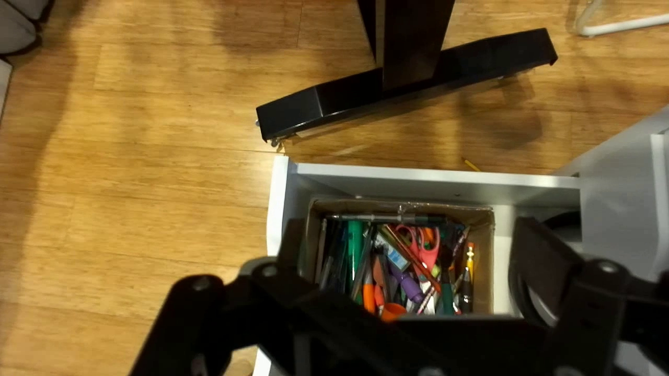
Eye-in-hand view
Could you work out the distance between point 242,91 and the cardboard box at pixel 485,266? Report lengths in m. about 0.760 m
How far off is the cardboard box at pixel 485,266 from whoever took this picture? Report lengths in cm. about 41.9 cm
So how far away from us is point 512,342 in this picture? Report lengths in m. about 0.087 m
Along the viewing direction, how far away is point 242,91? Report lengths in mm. about 970 mm
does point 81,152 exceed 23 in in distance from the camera yes
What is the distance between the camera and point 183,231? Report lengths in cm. about 91.7 cm
